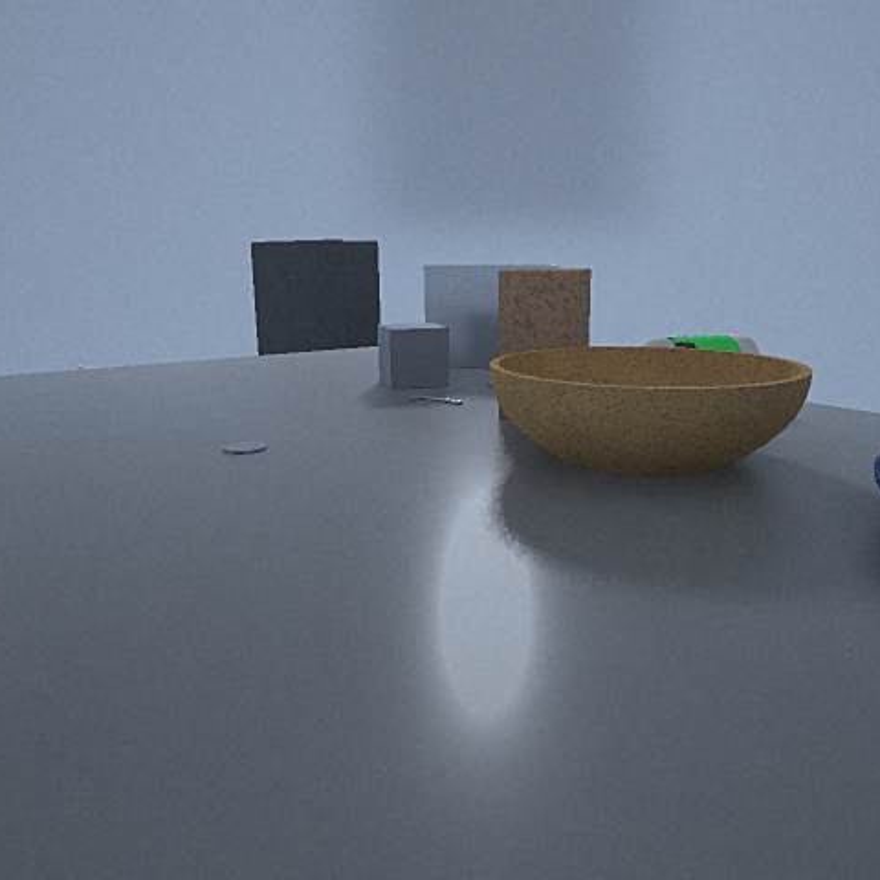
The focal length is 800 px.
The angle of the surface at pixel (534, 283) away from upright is 0 degrees.
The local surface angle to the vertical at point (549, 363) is 10 degrees.
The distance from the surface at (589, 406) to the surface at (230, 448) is 215 mm.
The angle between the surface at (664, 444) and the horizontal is 51 degrees.
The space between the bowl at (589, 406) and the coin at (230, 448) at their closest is 136 mm.
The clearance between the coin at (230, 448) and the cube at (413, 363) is 204 mm.
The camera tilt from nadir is 77 degrees.
